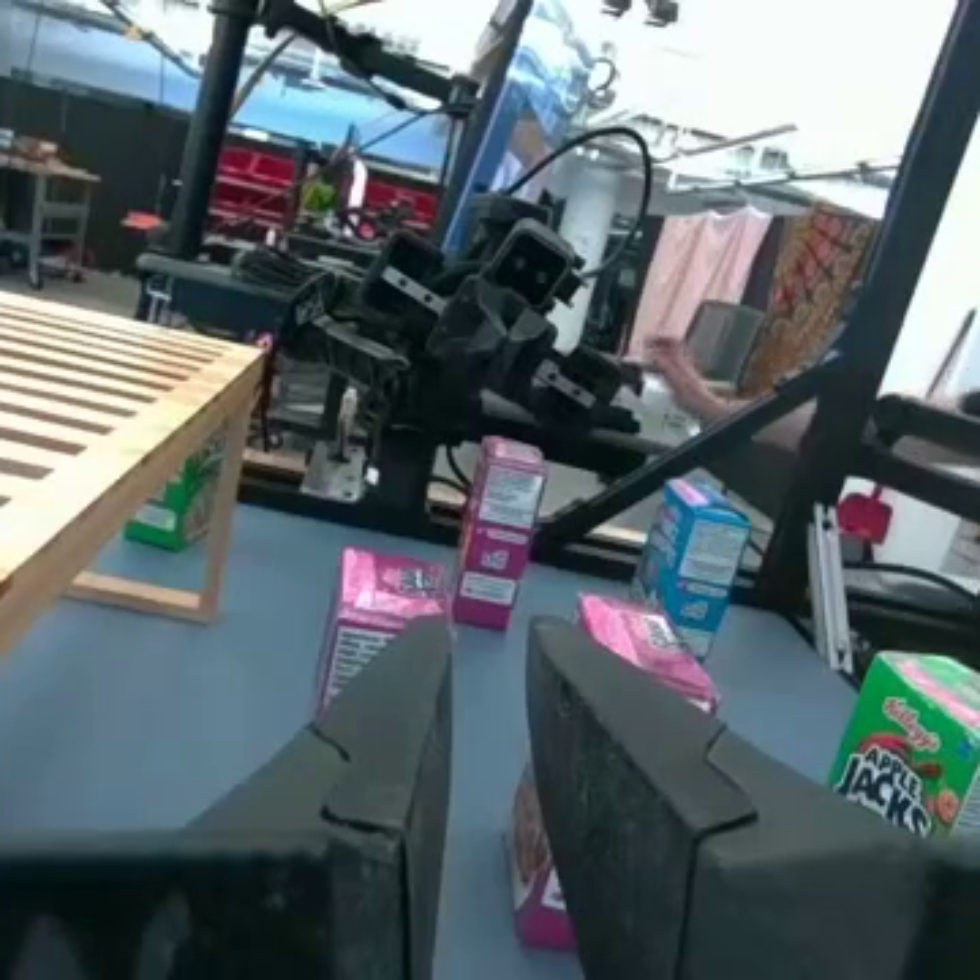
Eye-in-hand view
Of the green cereal box at pixel (951, 763) and the pink Raisin Bran box at pixel (611, 616), the one the claw is nearest to is the pink Raisin Bran box.
